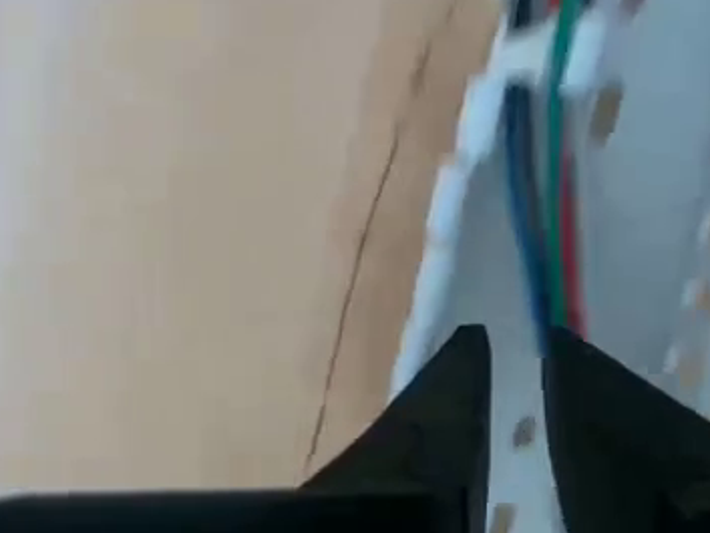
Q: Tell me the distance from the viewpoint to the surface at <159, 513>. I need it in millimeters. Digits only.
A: 37
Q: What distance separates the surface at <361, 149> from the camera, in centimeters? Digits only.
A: 15.8
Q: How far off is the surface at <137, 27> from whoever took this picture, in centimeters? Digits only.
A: 16.9
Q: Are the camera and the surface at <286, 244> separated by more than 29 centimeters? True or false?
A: False.
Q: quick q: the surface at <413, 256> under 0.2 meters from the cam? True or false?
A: True.
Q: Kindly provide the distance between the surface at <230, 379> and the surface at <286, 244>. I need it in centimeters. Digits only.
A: 3.8
